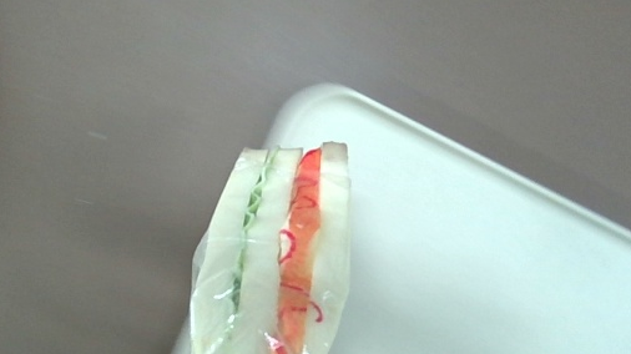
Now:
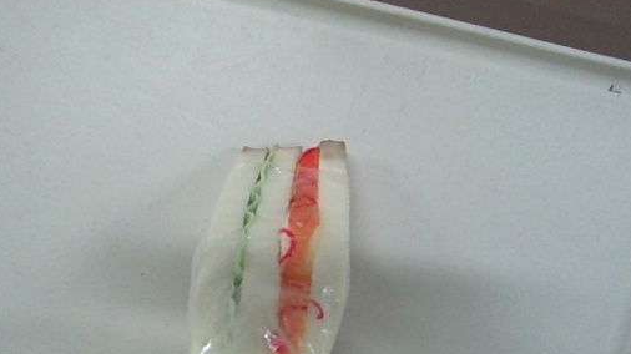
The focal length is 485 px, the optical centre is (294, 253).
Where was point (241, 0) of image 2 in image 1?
[507, 185]
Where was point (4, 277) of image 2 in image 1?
hidden
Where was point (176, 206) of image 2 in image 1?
[418, 304]
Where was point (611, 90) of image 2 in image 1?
out of view
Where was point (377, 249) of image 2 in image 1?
out of view
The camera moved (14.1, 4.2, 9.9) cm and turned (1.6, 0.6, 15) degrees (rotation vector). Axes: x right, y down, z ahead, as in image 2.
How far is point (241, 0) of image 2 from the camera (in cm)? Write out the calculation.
Same point in image 1: (507, 185)
Lens distortion: small
Corrected for the turn = (507, 185) rotated by (-1.6, -0.6, -15) degrees = (477, 147)
Shift in x = 477 - 241 = 236 px
Pixels from centre = 477 - 294 = 183 px
Depth = (focal length * move right - pixels from centre * move ahead) / shift = (485 * 14.1 - 183 * 9.9) / 236 = (6838.5 - 1811.7) / 236 = 5026.8 / 236 = 21.3 cm
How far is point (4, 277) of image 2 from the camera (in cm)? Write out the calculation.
Same point in image 1: hidden, so can't triangulate
Depth by eye ≈ 22.3 cm
